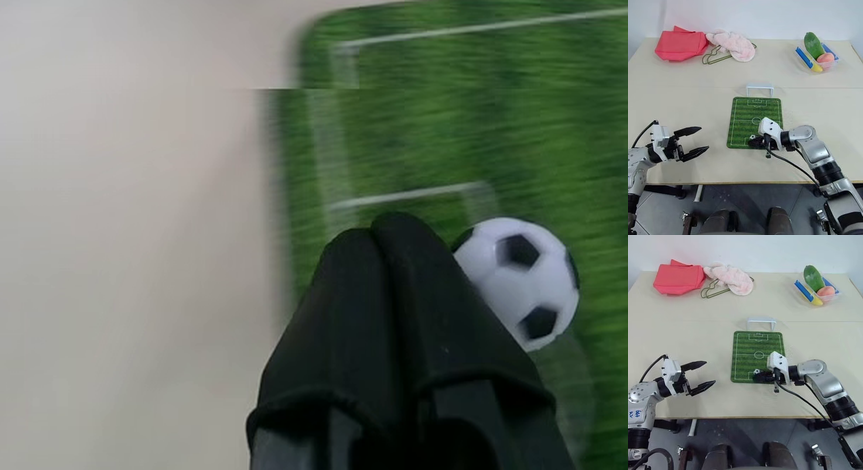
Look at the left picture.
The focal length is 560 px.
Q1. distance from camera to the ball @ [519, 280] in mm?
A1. 94

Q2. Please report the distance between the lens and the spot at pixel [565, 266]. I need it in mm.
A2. 97

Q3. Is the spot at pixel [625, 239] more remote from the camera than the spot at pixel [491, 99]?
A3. No

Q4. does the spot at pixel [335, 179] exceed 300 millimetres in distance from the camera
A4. No

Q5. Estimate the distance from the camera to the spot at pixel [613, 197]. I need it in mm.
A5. 119

